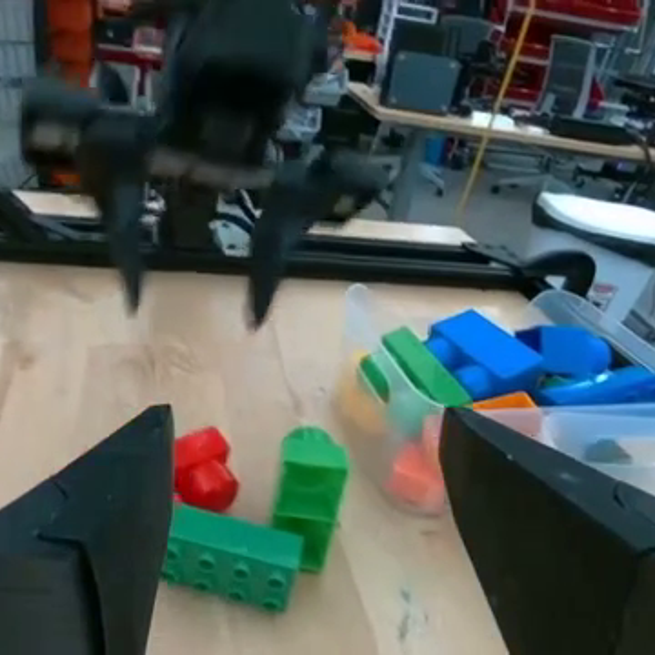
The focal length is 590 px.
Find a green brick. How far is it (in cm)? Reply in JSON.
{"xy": [231, 557], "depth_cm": 25.9}
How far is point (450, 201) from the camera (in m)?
3.489
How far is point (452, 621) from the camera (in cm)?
27.9
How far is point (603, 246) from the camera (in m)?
1.816
